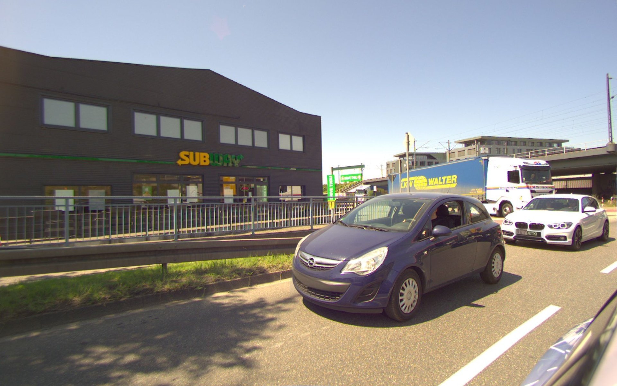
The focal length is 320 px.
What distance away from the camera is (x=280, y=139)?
21392 millimetres

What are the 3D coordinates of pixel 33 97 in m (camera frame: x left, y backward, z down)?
(10.63, -12.51, -3.46)

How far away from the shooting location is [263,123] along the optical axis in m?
20.2

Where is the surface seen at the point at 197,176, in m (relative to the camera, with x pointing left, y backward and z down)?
(6.63, -19.75, -0.75)

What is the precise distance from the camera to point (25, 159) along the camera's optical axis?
40.4 ft

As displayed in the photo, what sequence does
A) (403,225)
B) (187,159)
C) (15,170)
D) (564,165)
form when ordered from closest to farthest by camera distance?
1. (403,225)
2. (15,170)
3. (187,159)
4. (564,165)

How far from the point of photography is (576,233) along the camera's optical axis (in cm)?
819

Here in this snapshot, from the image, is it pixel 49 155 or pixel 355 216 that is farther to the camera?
pixel 49 155

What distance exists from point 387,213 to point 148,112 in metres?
13.8

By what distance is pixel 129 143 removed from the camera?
48.7 feet

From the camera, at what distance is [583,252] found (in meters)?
7.73

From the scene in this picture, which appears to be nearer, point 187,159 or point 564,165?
point 187,159

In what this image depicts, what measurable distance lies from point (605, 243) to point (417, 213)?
28.4ft

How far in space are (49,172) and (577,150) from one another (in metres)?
54.6

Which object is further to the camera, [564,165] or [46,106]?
[564,165]

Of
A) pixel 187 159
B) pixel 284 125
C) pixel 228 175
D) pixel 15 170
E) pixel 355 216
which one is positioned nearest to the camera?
pixel 355 216

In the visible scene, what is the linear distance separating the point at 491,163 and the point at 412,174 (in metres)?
9.33

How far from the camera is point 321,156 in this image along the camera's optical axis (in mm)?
23879

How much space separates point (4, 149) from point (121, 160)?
3879 millimetres

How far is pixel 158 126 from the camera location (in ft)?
52.0

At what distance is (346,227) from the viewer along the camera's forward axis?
442 cm

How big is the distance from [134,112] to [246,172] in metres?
6.64

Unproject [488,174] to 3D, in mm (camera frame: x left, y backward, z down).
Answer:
(-12799, -22144, -1020)
